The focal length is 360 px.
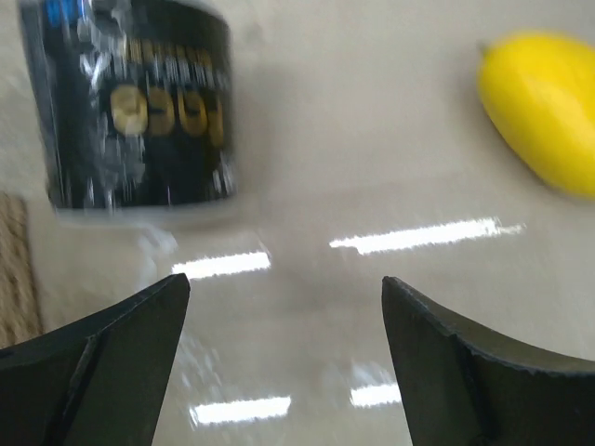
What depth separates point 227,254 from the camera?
0.250 m

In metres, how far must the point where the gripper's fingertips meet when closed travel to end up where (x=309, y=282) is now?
0.096

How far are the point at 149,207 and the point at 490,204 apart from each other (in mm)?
207

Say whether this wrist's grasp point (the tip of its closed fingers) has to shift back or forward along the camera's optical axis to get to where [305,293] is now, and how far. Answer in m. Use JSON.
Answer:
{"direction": "forward", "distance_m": 0.094}

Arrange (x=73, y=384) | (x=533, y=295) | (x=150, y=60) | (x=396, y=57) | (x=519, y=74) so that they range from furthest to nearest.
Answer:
(x=396, y=57)
(x=533, y=295)
(x=519, y=74)
(x=150, y=60)
(x=73, y=384)

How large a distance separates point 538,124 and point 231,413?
0.256 metres

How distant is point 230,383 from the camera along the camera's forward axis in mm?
242

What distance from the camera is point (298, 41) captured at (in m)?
0.259

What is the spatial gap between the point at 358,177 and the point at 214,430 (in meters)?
0.195

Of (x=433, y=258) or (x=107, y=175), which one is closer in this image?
(x=107, y=175)

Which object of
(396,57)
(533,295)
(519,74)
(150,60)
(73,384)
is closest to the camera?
(73,384)

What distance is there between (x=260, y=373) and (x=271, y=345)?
20 mm

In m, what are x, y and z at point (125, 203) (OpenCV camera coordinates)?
(-0.082, -0.011, 0.166)

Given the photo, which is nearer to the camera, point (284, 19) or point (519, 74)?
point (519, 74)

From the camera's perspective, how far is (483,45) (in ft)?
0.802

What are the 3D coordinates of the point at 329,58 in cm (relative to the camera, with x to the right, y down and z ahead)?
(1.9, -11.9, 25.6)

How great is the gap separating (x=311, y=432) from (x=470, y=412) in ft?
0.621

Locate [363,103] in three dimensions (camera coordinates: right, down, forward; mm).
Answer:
(41, -85, 250)

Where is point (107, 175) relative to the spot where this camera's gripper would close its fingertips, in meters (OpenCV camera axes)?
(-0.081, -0.047, 0.015)

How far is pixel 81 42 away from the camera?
153mm

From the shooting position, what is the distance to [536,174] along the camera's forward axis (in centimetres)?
22.8

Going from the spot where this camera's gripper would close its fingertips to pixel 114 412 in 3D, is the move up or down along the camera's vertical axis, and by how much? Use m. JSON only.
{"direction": "down", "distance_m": 0.021}

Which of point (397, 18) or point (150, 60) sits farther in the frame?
point (397, 18)

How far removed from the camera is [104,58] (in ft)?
0.507

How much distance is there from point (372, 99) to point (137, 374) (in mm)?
219

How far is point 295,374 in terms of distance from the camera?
0.238m

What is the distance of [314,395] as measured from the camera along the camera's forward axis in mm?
236
